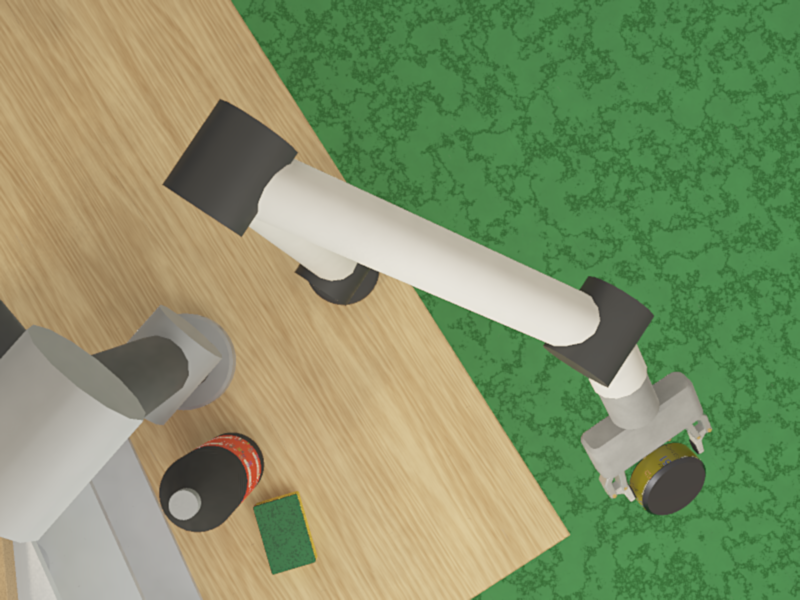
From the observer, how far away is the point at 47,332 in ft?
2.161

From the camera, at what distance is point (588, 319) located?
905mm

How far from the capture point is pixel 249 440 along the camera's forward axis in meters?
1.290

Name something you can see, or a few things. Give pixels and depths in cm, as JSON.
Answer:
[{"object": "can", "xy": [668, 479], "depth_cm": 108.1}]

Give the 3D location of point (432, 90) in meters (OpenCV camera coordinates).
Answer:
(0.077, -0.493, 2.270)

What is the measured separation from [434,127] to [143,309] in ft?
3.692

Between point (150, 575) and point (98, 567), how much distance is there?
0.705 ft

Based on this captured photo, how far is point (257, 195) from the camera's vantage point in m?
0.757

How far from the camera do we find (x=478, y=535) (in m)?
1.309

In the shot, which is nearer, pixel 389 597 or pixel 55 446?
pixel 55 446

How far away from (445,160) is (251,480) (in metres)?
1.244

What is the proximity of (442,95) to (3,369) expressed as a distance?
5.810 feet

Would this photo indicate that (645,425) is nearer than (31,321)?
Yes

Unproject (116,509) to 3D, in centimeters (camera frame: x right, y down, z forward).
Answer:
(-38.1, 28.1, 129.4)

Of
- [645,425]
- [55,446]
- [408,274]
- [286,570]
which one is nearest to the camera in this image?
[55,446]

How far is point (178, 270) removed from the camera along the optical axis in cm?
131.7

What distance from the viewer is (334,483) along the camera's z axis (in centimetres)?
131.0

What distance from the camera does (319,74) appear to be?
226.8 centimetres
